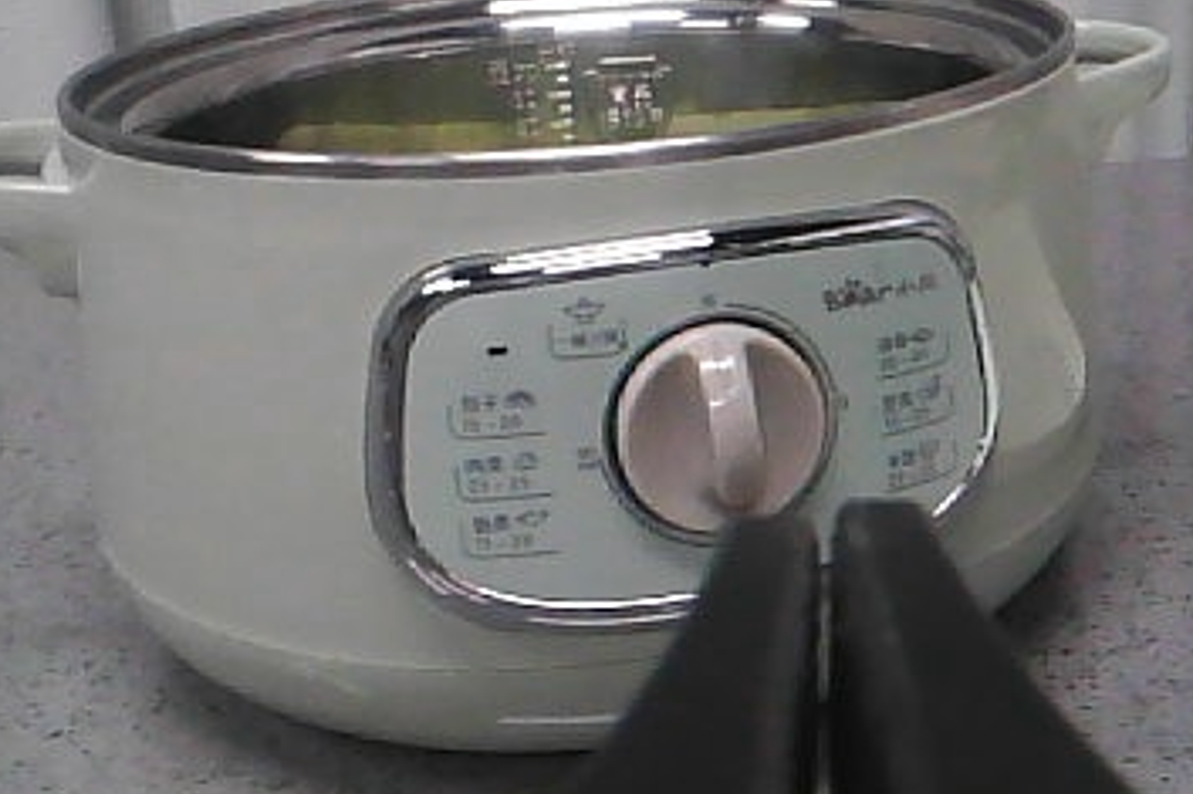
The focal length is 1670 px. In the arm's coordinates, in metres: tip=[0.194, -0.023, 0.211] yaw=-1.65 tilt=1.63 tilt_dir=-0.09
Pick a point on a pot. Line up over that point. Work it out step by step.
Pot: pixel (272, 474)
Where the gripper would land: below the picture
Error right in the picture ~ -0.099 m
Error up in the picture ~ 0.182 m
Picture right, in the arm's axes = (cos(yaw), sin(yaw)) = (cos(-1.65), sin(-1.65)) = (-0.079, -0.997)
Picture up, in the arm's axes = (-sin(yaw), cos(yaw)) = (0.997, -0.079)
Move = error right * picture right + error up * picture up = -0.099 * (-0.079, -0.997) + 0.182 * (0.997, -0.079) = (0.189, 0.084) m
Target = tip + move = (0.194, -0.023) + (0.189, 0.084) = (0.383, 0.061) m
Distance to move = sqrt(0.189**2 + 0.084**2) = 0.207 m
Lined up to begin with (within 0.02 m)? 0.207 >= 0.02, so no
